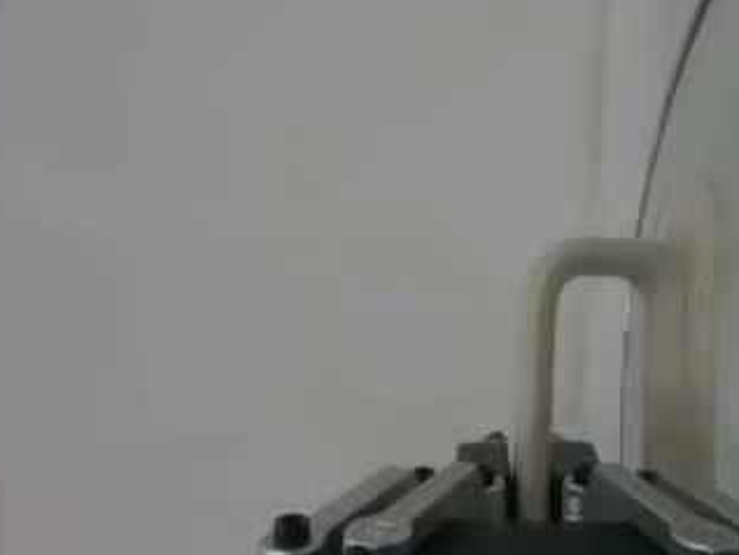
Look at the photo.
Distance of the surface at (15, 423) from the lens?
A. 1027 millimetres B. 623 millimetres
B.
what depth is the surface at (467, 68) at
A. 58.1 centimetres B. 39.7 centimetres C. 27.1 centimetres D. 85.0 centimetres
A.
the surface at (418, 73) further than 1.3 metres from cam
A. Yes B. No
B.
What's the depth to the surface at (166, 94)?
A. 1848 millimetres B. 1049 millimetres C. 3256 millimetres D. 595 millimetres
D.
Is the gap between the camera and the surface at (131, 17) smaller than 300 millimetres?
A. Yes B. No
B.
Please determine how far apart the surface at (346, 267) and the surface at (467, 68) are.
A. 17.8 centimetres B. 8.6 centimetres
A.
